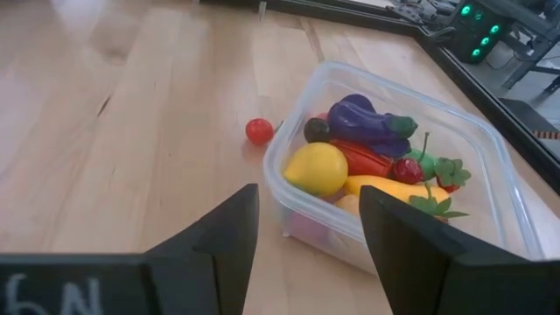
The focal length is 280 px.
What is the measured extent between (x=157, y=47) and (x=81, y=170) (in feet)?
0.624

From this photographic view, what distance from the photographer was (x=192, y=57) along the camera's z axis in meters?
0.342

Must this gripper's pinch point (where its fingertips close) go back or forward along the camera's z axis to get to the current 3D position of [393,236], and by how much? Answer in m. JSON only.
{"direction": "back", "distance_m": 0.028}

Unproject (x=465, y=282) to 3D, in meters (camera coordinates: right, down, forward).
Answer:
(0.036, 0.024, 0.055)

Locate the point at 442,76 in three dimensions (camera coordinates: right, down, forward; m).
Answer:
(0.275, -0.134, 0.474)

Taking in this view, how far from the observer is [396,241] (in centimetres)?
7.9

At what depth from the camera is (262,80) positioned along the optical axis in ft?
1.123

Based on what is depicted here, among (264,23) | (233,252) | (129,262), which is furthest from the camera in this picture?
(264,23)

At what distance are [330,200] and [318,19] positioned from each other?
0.406m

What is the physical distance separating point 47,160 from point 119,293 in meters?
0.231

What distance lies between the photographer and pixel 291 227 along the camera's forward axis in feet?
0.671

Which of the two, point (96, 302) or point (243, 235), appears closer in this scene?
point (96, 302)

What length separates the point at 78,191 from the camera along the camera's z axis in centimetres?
19.9

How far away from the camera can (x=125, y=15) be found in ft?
1.215

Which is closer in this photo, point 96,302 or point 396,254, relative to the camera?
point 96,302

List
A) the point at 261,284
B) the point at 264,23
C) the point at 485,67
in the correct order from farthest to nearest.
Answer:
the point at 485,67 > the point at 264,23 > the point at 261,284

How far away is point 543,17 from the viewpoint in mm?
2379

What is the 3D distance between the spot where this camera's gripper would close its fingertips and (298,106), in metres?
0.112

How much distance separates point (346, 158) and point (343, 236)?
0.079 metres

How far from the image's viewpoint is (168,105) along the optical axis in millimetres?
277

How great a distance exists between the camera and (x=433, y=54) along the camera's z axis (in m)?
0.515

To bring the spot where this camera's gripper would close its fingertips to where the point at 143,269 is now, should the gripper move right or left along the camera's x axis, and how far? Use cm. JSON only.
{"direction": "left", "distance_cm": 2.7}

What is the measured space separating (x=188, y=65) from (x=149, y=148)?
5.32 inches

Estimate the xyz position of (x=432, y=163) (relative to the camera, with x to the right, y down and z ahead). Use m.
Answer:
(0.138, 0.006, 0.253)

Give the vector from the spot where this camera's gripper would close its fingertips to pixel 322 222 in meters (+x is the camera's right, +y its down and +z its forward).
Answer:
(0.014, 0.019, 0.050)

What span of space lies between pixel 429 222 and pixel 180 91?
27.7cm
